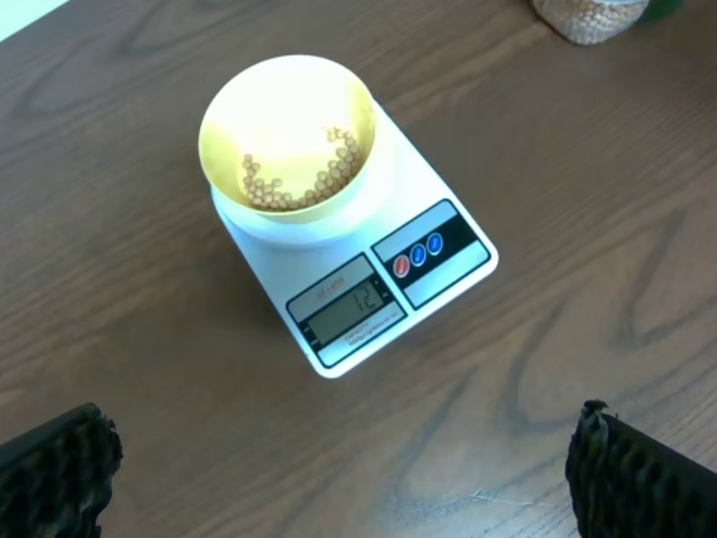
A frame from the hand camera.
Q1. Is the surface at (578,254) less than 60 centimetres out from the lens? Answer yes or no.
A1. yes

Q2. Find the distance between the surface at (668,189) and the camera.
A2. 36.3 centimetres

Q3. Could you tell me how far apart the surface at (578,254) and the surface at (439,351) really are?
A3. 12.4 centimetres

